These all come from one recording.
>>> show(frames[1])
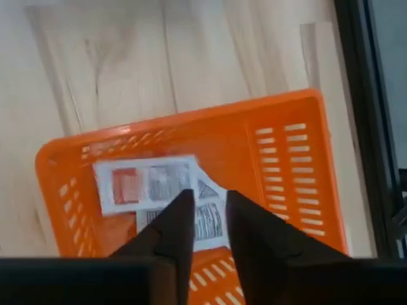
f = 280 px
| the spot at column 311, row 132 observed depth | 18.0 cm. |
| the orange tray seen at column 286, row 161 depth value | 20.2 cm. |
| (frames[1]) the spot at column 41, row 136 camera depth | 15.3 cm. |
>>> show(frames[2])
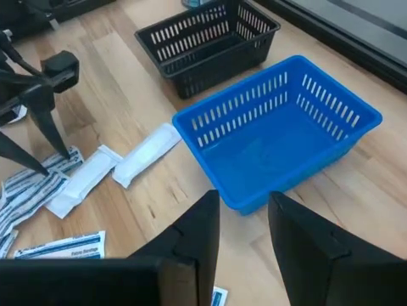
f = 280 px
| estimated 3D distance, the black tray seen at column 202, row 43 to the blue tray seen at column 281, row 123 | 18.7 cm. |
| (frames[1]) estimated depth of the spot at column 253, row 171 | 22.0 cm. |
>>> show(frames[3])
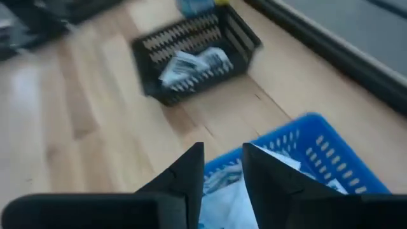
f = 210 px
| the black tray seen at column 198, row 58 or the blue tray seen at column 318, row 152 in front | The blue tray. |
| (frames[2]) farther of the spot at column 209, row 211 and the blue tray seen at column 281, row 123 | The blue tray seen at column 281, row 123. |
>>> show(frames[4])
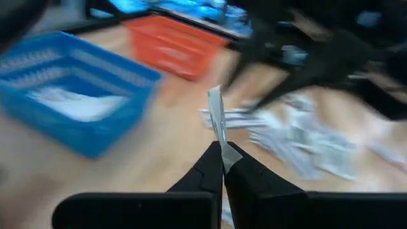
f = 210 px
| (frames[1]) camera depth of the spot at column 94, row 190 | 16.3 cm. |
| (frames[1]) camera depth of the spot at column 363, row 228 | 27.4 cm. |
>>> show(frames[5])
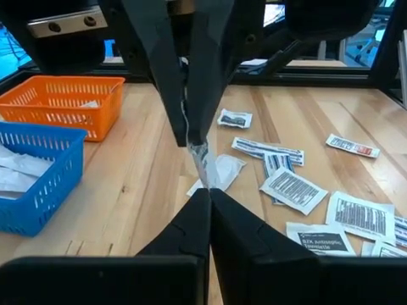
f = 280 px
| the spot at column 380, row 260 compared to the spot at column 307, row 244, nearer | The spot at column 380, row 260. |
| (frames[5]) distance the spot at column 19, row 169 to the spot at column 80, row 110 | 10.5 cm. |
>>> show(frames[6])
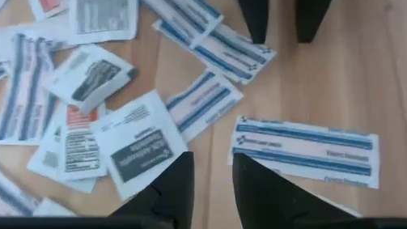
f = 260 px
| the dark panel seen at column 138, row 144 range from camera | 17.6 cm. |
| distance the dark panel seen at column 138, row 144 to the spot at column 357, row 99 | 14.8 cm. |
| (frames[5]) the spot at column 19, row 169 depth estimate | 27.3 cm. |
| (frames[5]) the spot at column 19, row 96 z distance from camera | 39.6 cm. |
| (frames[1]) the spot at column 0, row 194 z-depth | 14.1 cm. |
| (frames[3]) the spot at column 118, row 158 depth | 26.8 cm. |
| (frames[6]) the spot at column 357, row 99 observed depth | 17.9 cm. |
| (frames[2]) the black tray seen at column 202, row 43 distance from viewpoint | 40.6 cm. |
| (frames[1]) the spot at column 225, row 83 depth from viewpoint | 21.5 cm. |
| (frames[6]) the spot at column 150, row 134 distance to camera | 17.7 cm. |
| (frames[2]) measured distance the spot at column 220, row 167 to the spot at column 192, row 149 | 6.0 cm. |
